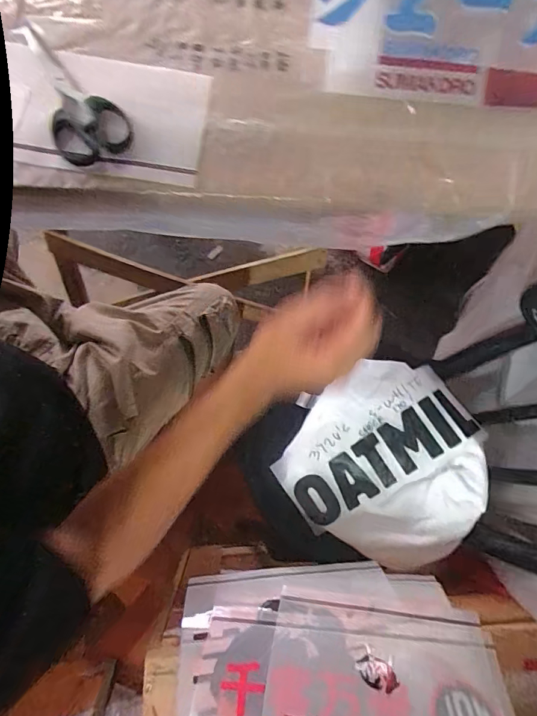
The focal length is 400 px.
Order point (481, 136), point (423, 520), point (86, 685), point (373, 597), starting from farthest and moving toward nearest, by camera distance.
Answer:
point (86, 685) > point (423, 520) > point (373, 597) > point (481, 136)

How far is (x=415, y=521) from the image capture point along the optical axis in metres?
0.623

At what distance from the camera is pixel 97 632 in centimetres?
100.8

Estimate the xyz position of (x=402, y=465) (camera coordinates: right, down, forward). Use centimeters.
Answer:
(21.1, 16.9, 63.6)

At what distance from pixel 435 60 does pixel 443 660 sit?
0.651 m

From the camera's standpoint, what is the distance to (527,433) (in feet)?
2.028

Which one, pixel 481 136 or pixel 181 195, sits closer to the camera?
pixel 181 195

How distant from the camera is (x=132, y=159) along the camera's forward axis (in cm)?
38.0

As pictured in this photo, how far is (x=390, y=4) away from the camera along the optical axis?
38.9cm

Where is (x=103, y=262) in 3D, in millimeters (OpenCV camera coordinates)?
(-372, -216, 909)

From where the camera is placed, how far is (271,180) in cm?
38.7

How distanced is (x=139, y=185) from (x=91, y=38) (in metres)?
0.184

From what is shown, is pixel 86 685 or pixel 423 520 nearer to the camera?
pixel 423 520

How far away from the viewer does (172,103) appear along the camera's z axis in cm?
40.4

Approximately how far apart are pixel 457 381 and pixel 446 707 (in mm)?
501

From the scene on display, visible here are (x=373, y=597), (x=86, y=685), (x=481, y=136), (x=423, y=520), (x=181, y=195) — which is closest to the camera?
(x=181, y=195)

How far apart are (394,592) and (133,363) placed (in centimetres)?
46.5

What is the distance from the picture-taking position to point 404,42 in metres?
0.403

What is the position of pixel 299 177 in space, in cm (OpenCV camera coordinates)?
(3.0, -17.5, 39.0)

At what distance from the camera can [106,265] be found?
91.2 centimetres

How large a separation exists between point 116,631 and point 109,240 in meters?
1.065

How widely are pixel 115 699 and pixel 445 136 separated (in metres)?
1.247

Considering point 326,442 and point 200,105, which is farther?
point 326,442
